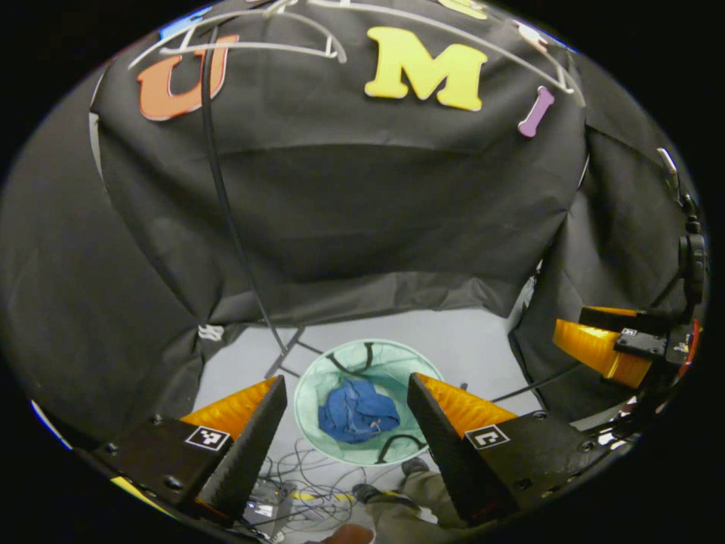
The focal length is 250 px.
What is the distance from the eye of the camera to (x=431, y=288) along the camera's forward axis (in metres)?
1.131

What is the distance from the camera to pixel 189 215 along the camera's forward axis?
1.995 ft

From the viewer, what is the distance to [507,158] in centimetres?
62.1

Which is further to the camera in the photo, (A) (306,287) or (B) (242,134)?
(A) (306,287)

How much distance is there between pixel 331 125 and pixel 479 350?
137.9cm

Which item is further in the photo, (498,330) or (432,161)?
(498,330)

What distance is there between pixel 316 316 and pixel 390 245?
21.93 inches

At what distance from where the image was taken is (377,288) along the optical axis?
1068mm

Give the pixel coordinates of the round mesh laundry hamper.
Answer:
[323,373]

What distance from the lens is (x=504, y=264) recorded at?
0.978 metres

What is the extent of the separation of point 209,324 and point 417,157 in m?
1.222

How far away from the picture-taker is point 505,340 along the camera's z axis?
1238 millimetres

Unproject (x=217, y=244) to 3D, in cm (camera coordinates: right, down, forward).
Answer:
(-50.3, -11.3, 72.6)

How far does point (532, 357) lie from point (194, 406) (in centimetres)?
195.9

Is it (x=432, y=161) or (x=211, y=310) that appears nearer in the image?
(x=432, y=161)

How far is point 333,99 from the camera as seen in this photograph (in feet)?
1.466

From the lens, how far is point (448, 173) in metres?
0.675

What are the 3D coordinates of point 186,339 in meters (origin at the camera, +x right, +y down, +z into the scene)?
(-0.858, 0.372, 0.905)

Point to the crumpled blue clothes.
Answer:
(356, 411)
